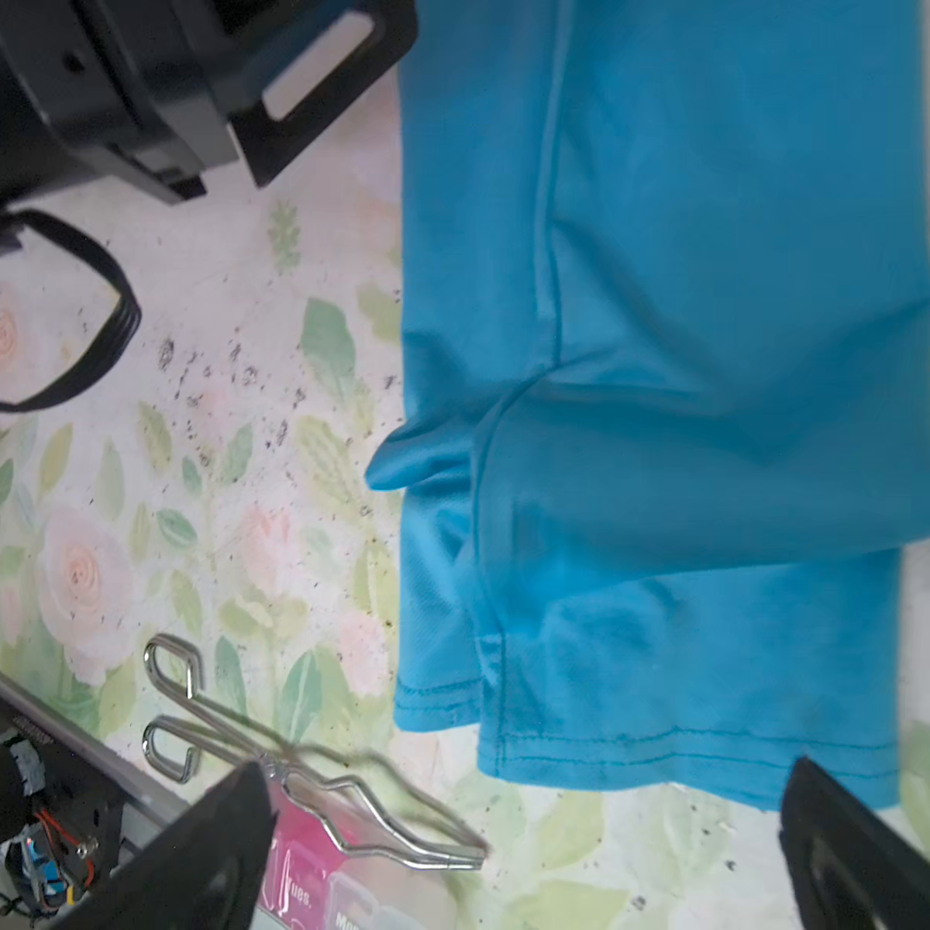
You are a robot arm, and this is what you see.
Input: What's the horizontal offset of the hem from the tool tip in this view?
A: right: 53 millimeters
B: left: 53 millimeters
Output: A
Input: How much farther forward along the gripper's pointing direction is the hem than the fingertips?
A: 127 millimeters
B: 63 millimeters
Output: B
